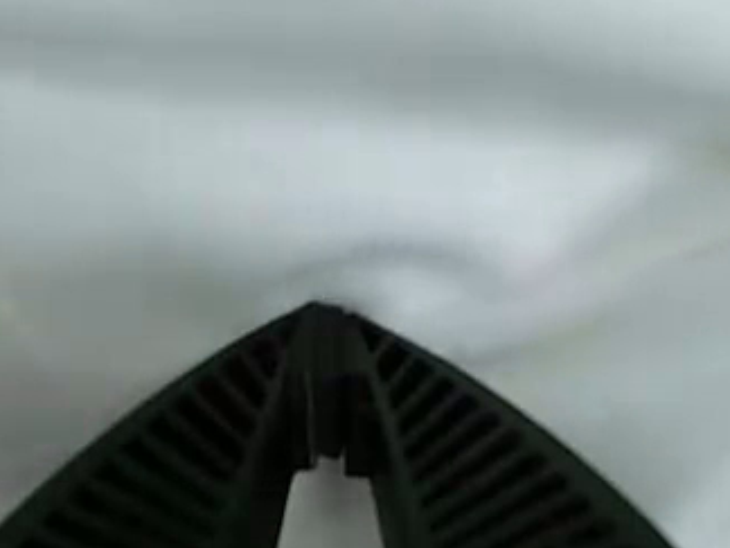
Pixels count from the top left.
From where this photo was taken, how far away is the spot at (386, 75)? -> 14.6 centimeters.
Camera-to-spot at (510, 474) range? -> 11.2 centimeters.
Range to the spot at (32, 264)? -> 15.0 centimeters.
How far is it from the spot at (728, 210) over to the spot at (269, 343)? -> 7.6 centimeters.
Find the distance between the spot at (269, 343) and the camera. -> 13.6 centimeters.
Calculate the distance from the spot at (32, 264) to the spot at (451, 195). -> 6.2 centimeters.
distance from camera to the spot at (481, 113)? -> 14.9 centimeters.
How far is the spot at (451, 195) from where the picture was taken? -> 15.1 centimeters.
